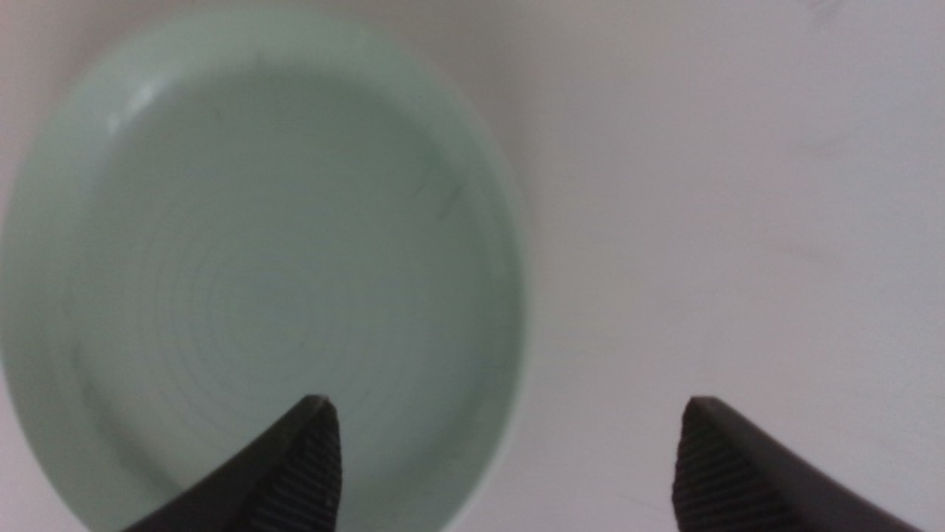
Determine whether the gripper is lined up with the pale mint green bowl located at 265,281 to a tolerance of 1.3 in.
No
